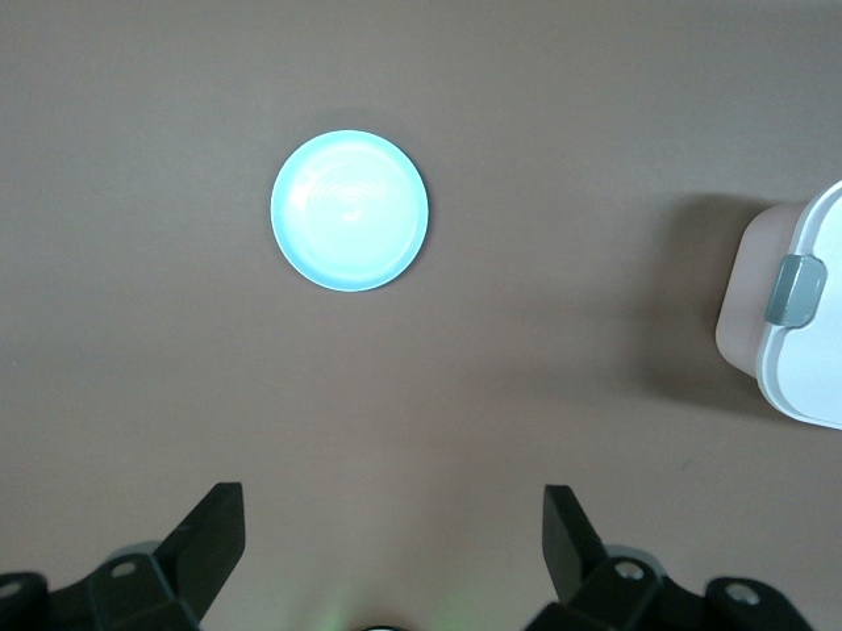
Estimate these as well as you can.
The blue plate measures nineteen centimetres across.
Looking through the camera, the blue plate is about sixty-one centimetres away.
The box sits forty-six centimetres from the camera.
